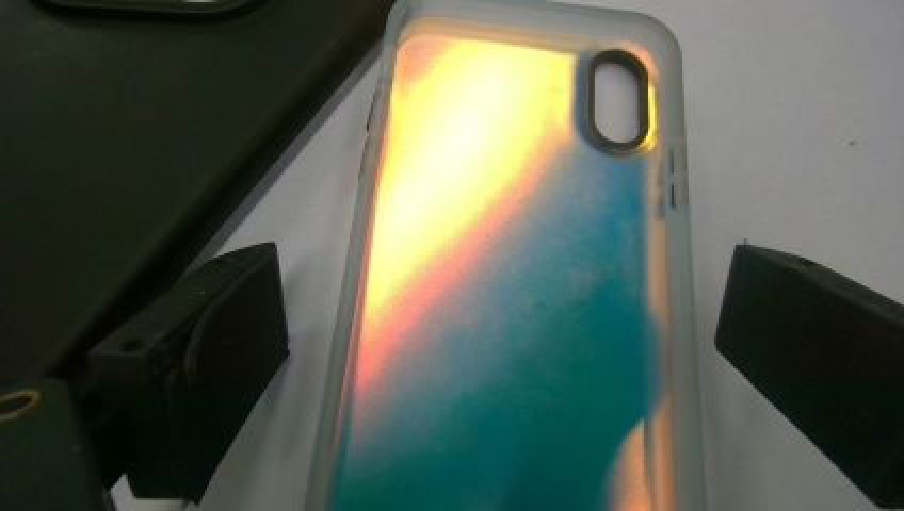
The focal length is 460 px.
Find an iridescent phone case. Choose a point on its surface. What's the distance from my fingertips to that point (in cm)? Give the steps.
Where the fingertips would meet: at (493, 263), depth ≈ 11.2 cm
Iridescent phone case: at (510, 288), depth ≈ 10.5 cm
Ahead = object depth - fingertip depth = 10.5 - 11.2 = -0.7 cm
Right of the fingertips ≈ 0.3 cm
Down from the fingertips ≈ 0.5 cm
Total distance = √(ahead² + right² + down²) = √((-0.7)² + 0.3² + 0.5²) = 0.9 cm
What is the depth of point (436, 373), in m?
0.10
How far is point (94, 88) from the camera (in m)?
0.10
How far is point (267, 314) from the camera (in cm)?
7.9
